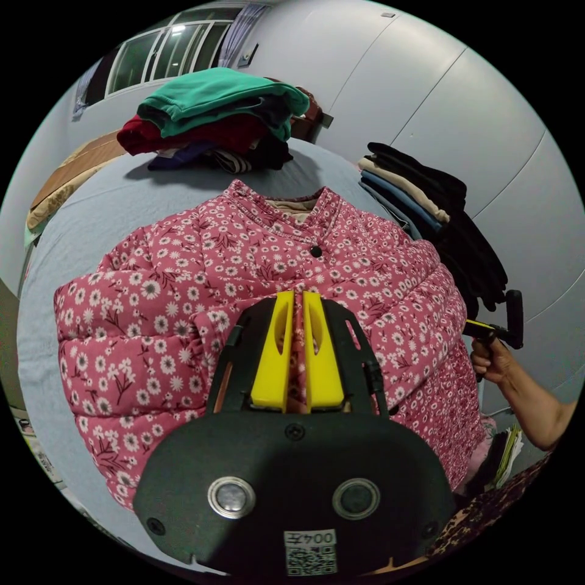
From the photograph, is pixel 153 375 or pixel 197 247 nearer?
pixel 153 375

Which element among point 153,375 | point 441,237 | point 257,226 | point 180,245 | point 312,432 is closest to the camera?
point 312,432

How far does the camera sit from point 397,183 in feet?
1.442

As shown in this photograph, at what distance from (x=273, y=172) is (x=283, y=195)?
107 millimetres

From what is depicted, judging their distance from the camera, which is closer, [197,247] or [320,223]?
[197,247]

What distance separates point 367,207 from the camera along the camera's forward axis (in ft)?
1.482

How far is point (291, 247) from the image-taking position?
0.219 metres

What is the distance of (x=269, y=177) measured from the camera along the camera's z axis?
0.336 meters

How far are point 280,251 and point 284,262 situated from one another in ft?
0.054

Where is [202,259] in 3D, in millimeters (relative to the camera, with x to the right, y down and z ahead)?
(-96, -42, 160)

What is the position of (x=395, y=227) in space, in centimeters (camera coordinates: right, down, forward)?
(22.2, -15.9, 32.3)

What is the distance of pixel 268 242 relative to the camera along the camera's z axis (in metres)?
0.206

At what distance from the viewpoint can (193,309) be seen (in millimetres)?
110

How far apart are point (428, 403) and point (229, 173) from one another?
0.554 metres

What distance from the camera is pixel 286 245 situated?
0.713ft

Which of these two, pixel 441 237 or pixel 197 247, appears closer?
pixel 197 247

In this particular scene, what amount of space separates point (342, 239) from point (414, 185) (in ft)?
1.433

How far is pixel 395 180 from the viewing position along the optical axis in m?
0.436

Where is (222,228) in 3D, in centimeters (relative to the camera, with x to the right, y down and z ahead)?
(-8.5, -8.3, 18.1)

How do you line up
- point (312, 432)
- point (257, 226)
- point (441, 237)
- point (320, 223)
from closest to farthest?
point (312, 432)
point (257, 226)
point (320, 223)
point (441, 237)

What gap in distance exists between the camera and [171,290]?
0.105m

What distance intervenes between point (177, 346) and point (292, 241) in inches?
7.36

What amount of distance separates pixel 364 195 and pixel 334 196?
30.1cm
